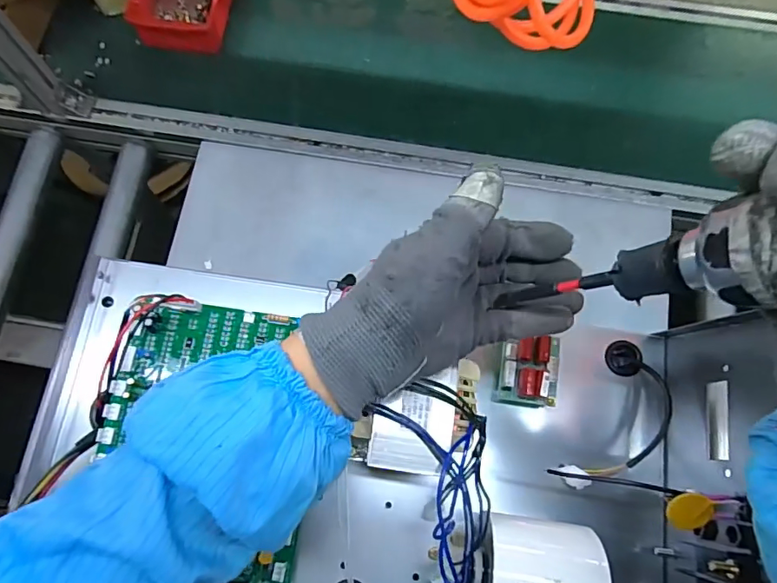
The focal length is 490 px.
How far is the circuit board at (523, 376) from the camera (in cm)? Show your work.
Opposite edges: (528, 339), (527, 406)
Physical size ≈ 5.2 cm
Size in the image = sqrt((528 - 527)^2 + (406 - 339)^2) = 67 px
Distance from the camera = focal length * physical size / size in the image = 490 * 5.2 / 67 = 38.0 cm
